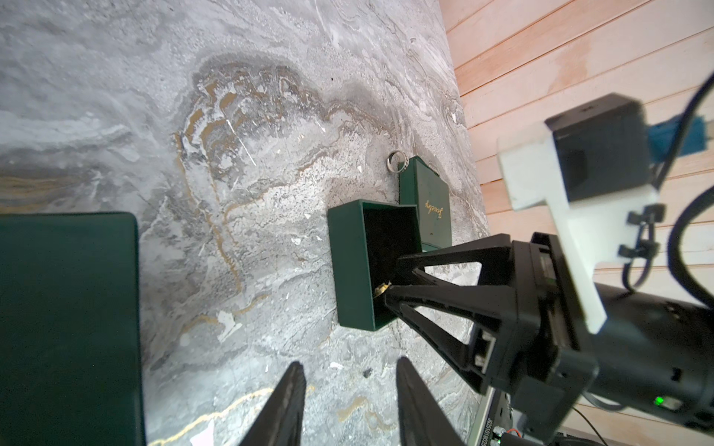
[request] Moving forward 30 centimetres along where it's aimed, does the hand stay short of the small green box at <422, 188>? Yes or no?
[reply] No.
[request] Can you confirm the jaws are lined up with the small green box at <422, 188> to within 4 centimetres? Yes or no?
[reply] No.
